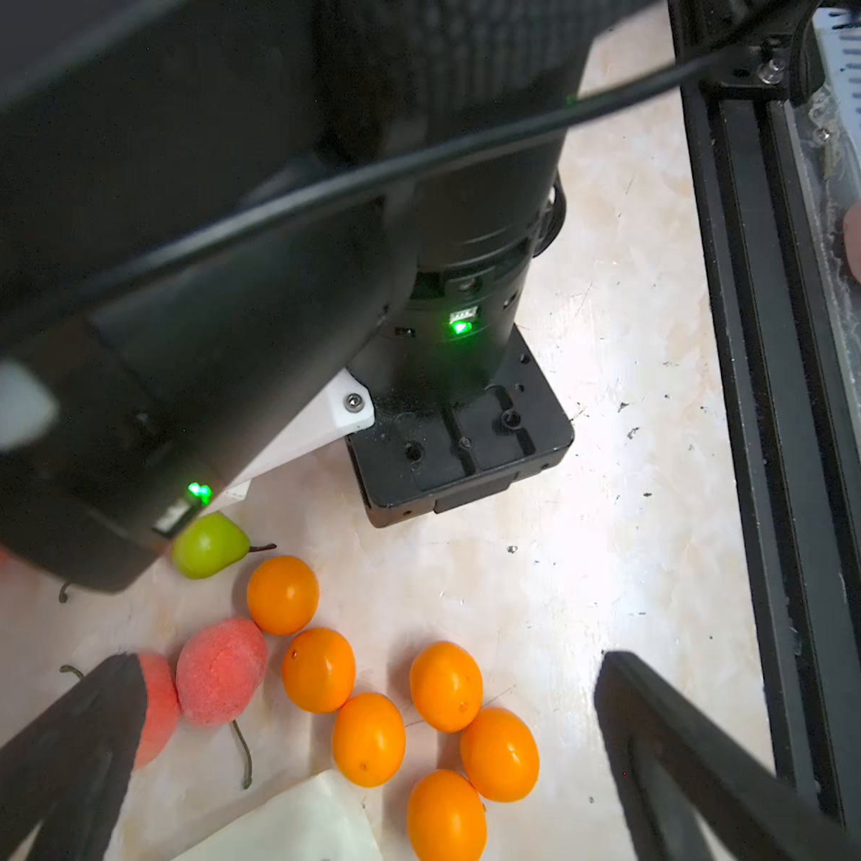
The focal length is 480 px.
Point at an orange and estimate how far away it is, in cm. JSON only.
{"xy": [317, 665], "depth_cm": 20.8}
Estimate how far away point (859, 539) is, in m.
0.243
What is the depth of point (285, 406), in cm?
7.4
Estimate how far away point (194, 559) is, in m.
0.223
